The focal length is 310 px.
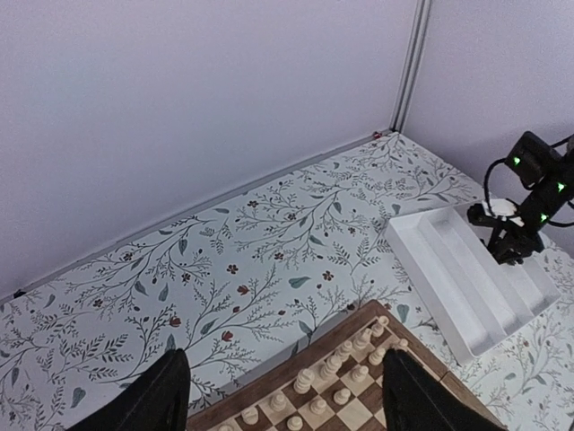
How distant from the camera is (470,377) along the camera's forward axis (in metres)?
0.325

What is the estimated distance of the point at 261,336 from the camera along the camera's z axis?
0.371 metres

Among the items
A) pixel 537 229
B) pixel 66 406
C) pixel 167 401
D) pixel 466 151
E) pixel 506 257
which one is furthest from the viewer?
pixel 466 151

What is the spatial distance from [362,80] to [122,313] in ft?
2.187

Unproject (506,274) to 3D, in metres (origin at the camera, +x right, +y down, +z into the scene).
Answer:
(0.406, 0.115, 0.452)

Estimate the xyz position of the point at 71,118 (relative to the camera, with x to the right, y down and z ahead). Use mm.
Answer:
(-280, -122, 322)

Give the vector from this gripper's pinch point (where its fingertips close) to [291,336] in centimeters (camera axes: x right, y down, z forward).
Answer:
(0.9, 10.9, 28.0)

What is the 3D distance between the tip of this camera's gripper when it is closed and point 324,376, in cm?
25.6

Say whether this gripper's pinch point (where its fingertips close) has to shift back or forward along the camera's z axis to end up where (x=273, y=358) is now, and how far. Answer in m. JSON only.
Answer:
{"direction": "forward", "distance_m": 0.256}

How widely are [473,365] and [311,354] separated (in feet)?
0.779

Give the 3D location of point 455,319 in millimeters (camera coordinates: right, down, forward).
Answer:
(253, 159, 387)

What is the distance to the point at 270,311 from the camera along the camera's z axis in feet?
1.307

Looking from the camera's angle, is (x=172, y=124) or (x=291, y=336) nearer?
(x=291, y=336)

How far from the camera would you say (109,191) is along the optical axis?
1.386ft

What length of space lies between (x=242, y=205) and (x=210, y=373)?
11.80 inches

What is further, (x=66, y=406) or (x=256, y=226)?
(x=256, y=226)

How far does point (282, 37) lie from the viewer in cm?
45.7

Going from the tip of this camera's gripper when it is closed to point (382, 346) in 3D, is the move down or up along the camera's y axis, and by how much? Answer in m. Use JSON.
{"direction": "down", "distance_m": 0.115}

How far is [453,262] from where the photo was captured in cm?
44.3

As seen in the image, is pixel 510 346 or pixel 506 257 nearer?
pixel 510 346

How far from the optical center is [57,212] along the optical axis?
1.234ft

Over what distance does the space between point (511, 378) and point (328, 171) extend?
518 mm

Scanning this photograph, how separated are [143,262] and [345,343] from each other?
0.319 m

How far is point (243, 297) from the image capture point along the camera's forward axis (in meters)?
0.411

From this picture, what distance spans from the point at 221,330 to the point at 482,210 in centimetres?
42.7

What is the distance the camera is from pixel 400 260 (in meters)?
0.465

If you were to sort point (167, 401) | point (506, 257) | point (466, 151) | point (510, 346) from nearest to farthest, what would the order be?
point (167, 401), point (510, 346), point (506, 257), point (466, 151)
